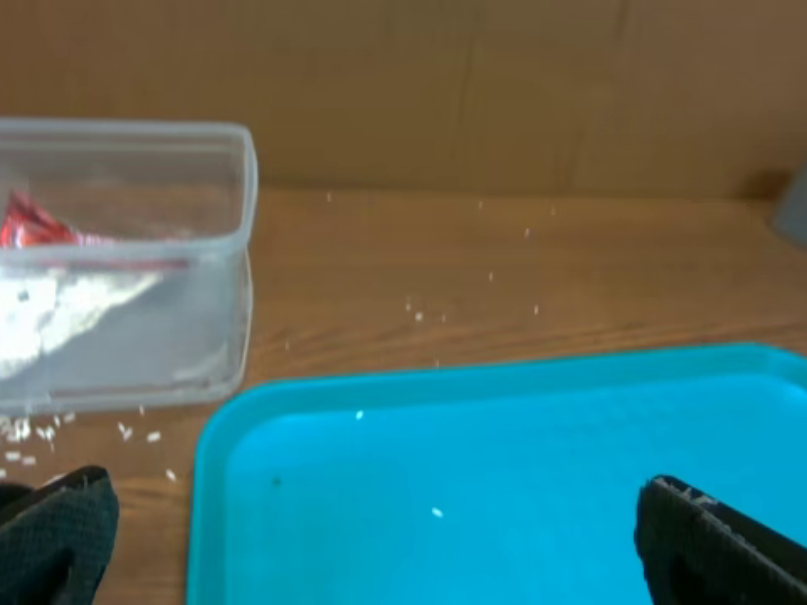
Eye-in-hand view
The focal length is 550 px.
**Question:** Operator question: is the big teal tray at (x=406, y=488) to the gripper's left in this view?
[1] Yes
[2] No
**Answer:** [2] No

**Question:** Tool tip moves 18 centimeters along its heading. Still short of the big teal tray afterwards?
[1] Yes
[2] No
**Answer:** [2] No

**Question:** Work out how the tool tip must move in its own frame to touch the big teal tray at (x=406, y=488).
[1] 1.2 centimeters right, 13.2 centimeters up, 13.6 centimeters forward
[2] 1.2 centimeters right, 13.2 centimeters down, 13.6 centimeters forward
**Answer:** [2] 1.2 centimeters right, 13.2 centimeters down, 13.6 centimeters forward

